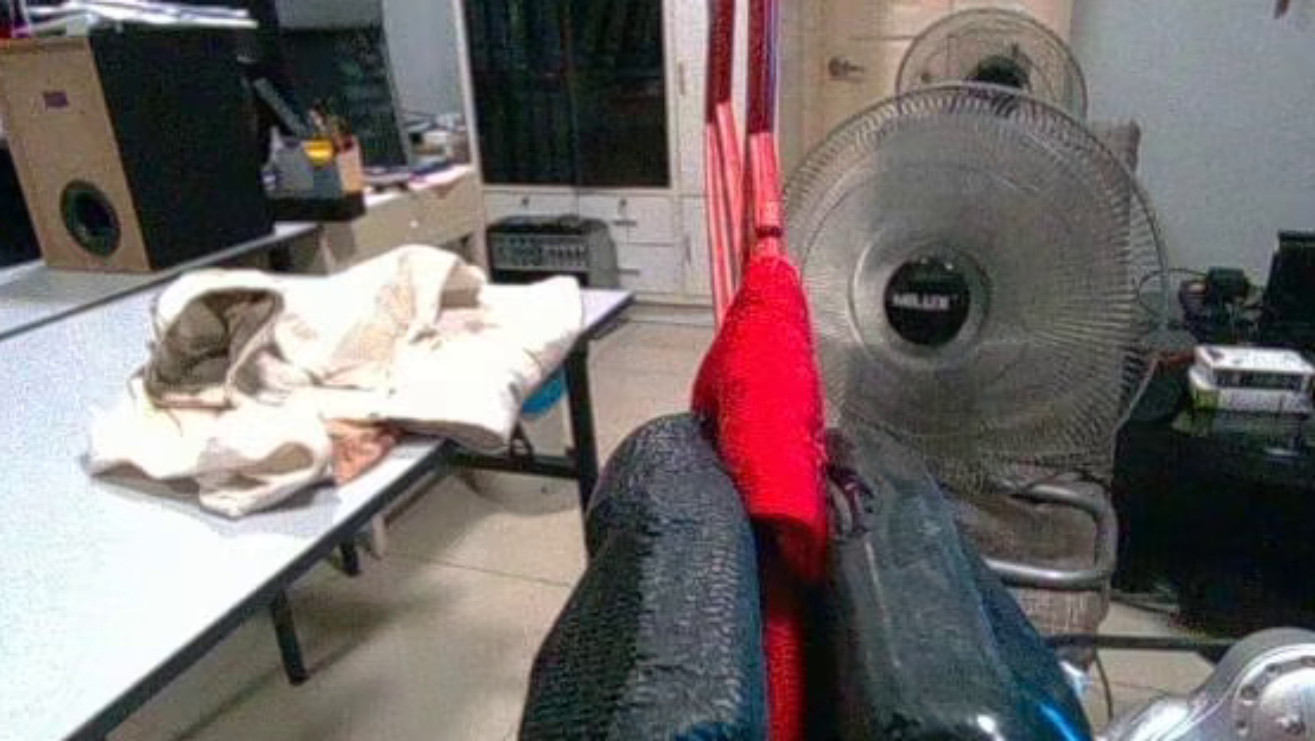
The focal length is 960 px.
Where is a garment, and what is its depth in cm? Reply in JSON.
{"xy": [264, 366], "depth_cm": 90.9}
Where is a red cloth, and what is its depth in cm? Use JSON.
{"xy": [756, 385], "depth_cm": 8.7}
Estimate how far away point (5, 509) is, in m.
0.754
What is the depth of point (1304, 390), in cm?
152.6
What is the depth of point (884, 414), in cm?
112.7
